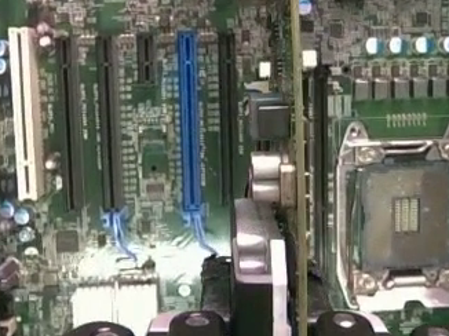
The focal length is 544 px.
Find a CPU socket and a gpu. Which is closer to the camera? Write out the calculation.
CPU socket: pixel (405, 219), depth ≈ 29.4 cm
Gpu: pixel (269, 239), depth ≈ 12.3 cm
Depths: 12.3 < 29.4
Closer to the camera: gpu
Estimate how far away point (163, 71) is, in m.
0.28
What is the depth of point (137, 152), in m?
0.28
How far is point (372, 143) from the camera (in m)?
0.29
